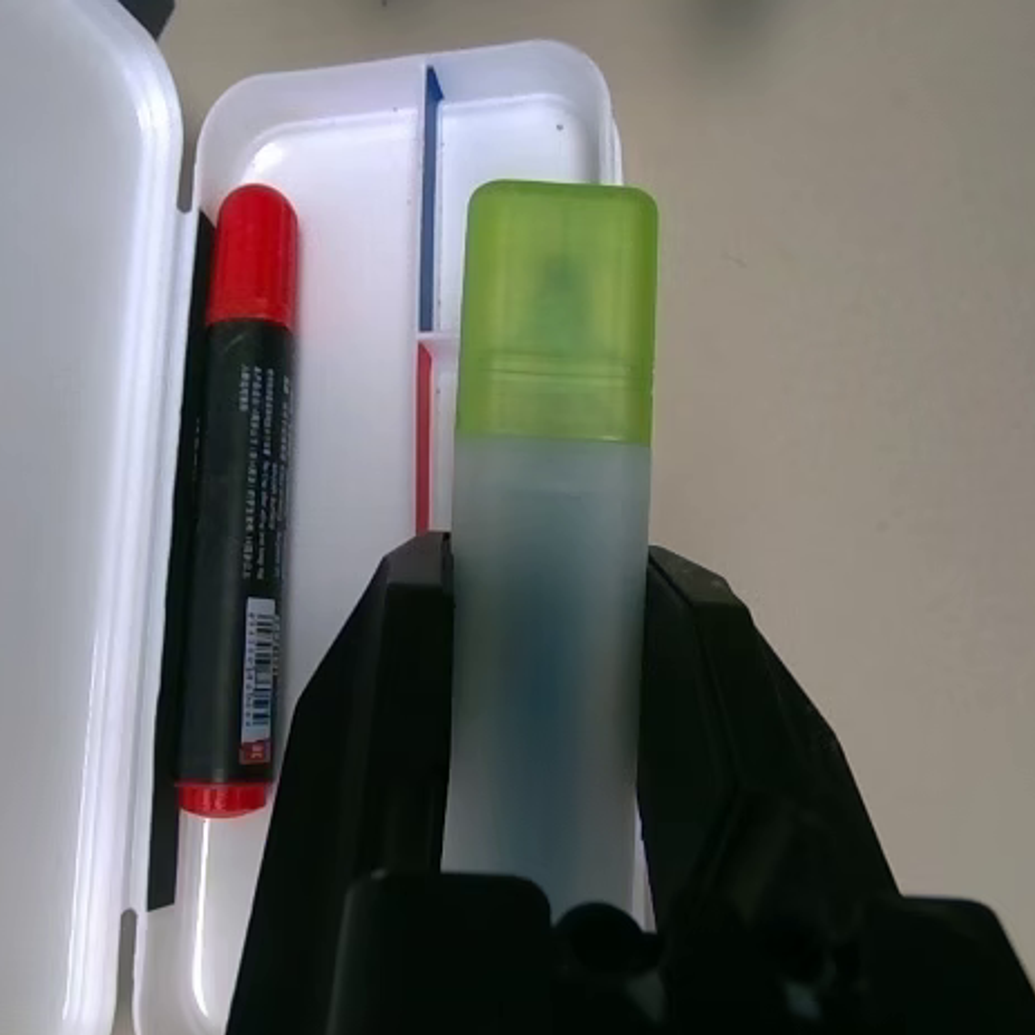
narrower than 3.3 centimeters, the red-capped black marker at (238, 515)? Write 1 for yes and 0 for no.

1

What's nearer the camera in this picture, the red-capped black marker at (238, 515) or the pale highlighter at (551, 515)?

The pale highlighter

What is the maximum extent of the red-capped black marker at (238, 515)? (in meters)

About 0.124 meters

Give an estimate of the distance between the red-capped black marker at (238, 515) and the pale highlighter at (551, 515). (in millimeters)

About 77 millimeters

